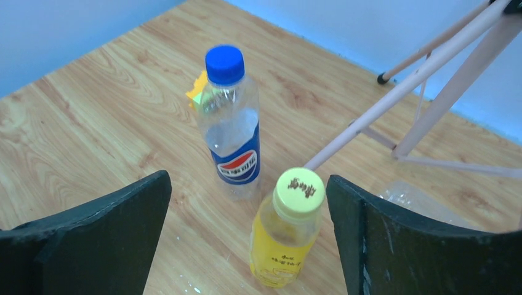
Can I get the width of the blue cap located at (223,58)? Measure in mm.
Best guess: 28 mm.
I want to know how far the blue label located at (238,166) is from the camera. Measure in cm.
Approximately 28.6 cm.
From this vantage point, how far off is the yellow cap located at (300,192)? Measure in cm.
Looks like 15.5 cm.
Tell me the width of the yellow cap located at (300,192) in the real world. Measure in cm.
Roughly 2.8 cm.
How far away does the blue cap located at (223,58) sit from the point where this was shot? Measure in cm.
20.2 cm or so.
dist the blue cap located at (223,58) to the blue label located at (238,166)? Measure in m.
That's roughly 0.123 m.
